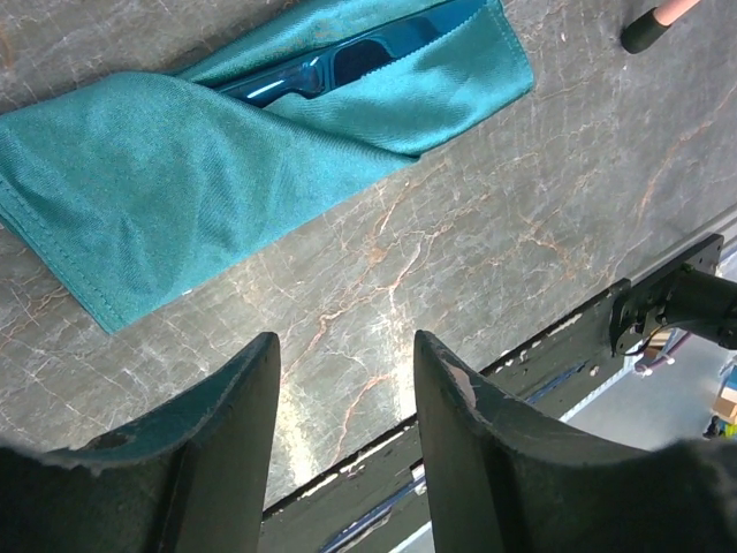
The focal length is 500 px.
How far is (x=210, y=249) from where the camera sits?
19.6cm

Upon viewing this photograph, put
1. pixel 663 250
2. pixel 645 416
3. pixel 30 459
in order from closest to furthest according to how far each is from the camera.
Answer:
pixel 30 459 → pixel 663 250 → pixel 645 416

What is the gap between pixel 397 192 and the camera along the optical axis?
0.28 meters

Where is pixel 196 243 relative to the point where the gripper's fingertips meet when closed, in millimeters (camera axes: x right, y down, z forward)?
(-59, -32, 41)

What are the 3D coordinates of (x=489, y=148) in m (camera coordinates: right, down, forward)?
(0.074, -0.078, 0.306)

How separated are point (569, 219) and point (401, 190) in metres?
0.17

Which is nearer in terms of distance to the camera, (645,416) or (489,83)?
(489,83)

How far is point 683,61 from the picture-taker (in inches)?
15.91

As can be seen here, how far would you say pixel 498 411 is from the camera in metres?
0.09

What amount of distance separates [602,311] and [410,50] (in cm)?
33.9

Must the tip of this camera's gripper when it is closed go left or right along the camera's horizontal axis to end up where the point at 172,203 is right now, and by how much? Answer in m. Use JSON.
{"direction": "left", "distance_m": 0.065}

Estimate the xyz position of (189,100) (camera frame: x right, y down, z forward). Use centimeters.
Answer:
(-6.4, -6.3, 17.4)

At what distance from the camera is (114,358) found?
21.3 centimetres

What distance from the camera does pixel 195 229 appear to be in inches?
7.41

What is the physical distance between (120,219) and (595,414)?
1.749 ft

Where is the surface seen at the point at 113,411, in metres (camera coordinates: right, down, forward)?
(-0.117, 0.062, 0.222)

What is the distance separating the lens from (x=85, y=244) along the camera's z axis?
0.543ft

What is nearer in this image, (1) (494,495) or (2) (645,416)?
(1) (494,495)

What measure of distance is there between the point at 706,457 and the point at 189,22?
207 millimetres

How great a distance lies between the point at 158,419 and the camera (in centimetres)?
8.2

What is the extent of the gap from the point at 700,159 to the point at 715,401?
1.743 feet

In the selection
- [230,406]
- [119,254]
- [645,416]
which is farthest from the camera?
[645,416]

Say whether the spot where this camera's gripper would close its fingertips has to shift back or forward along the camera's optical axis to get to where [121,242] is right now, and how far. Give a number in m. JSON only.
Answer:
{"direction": "forward", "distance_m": 0.024}

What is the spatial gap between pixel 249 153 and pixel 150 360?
4.18 inches

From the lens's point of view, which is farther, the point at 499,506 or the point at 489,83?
the point at 489,83

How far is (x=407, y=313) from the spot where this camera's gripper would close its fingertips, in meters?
0.17

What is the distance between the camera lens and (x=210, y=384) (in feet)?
0.33
